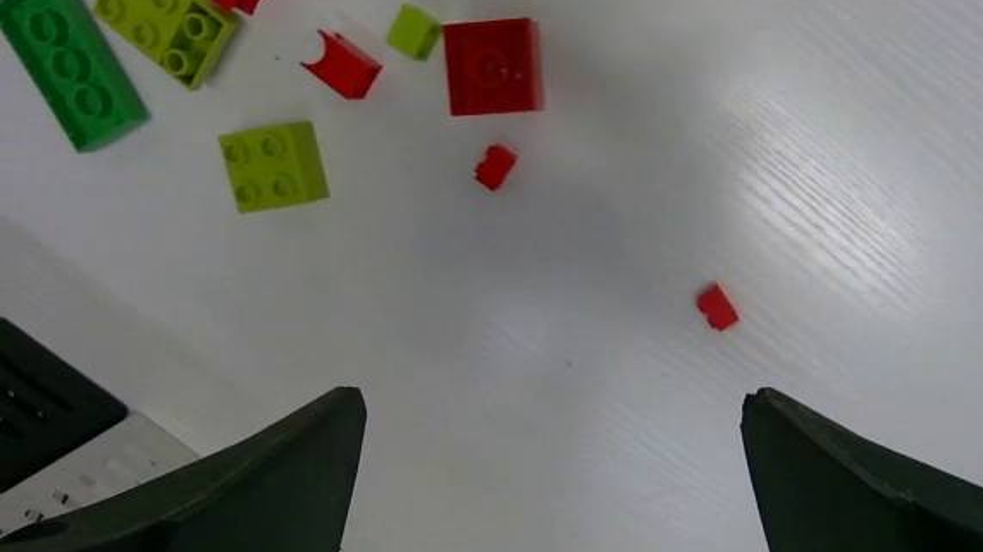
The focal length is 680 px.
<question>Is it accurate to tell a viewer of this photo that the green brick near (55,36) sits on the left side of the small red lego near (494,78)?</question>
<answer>Yes</answer>
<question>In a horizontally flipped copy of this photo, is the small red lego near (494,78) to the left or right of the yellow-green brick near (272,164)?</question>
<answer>Left</answer>
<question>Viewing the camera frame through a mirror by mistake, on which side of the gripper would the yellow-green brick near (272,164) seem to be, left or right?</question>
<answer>Right</answer>
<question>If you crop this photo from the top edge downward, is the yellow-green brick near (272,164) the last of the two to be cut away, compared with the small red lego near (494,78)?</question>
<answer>Yes</answer>
